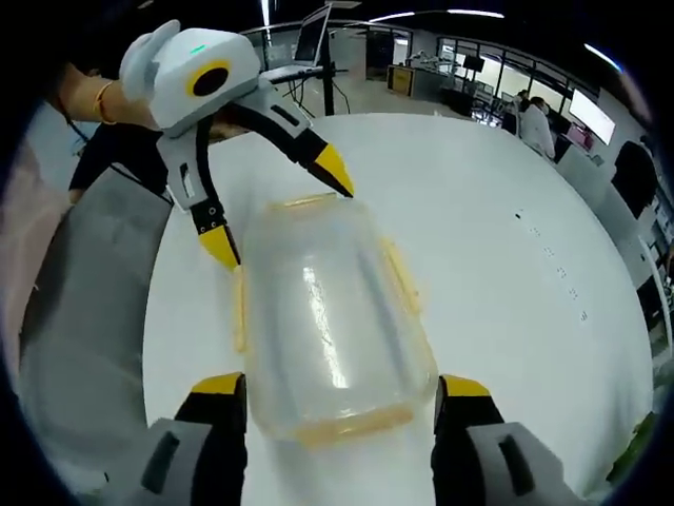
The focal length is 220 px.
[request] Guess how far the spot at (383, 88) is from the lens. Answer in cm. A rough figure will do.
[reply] About 379 centimetres
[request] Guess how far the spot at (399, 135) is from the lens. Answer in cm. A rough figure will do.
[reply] About 44 centimetres
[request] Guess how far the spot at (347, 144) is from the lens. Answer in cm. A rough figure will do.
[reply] About 40 centimetres
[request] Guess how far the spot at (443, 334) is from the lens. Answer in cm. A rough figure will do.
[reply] About 19 centimetres
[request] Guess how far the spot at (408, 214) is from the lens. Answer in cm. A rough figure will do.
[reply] About 28 centimetres
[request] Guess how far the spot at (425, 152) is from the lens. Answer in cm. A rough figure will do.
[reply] About 39 centimetres
